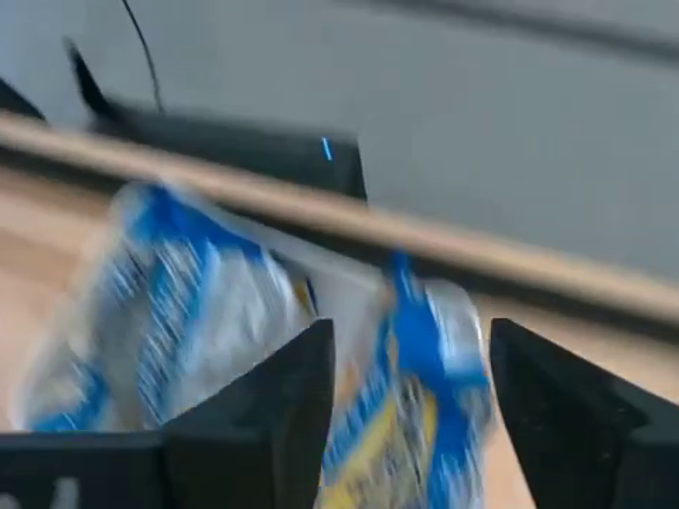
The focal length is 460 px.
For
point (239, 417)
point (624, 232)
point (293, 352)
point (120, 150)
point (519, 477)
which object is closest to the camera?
point (239, 417)

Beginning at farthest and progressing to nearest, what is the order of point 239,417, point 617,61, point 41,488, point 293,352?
point 617,61 → point 293,352 → point 239,417 → point 41,488

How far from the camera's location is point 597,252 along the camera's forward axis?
1065mm

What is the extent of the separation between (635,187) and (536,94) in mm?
360

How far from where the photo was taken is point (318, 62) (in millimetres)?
1319

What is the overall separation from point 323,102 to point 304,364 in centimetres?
127.8

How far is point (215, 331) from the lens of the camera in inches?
9.09

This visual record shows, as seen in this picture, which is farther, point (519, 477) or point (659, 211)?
point (659, 211)

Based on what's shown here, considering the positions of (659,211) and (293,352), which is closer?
(293,352)

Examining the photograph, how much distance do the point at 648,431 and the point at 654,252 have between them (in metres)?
1.232

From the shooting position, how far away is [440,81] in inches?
49.44

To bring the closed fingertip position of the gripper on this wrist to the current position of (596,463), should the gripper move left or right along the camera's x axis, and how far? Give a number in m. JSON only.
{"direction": "right", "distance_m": 0.018}

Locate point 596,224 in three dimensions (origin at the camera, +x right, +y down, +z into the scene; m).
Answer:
(0.639, -0.076, 1.092)

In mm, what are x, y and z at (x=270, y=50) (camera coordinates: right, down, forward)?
(-197, -595, 1351)

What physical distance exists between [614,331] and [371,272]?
165 mm

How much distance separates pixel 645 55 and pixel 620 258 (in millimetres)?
622

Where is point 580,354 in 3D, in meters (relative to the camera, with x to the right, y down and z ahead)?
(0.157, 0.065, 0.286)

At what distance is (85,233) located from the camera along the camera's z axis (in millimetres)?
344

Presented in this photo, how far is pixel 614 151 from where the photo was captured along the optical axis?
114.3cm

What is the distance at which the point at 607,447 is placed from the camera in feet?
0.197

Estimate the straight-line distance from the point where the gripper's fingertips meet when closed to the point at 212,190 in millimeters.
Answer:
264

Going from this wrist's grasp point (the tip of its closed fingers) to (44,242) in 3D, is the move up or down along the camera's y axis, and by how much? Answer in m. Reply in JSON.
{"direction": "up", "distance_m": 0.028}

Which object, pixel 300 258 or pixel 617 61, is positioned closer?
pixel 300 258

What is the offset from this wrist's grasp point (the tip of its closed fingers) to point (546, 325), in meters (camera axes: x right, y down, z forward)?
(0.118, 0.028, 0.185)

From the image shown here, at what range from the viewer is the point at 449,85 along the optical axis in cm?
125.2

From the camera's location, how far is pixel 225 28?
139.2 cm

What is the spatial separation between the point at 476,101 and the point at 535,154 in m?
0.220
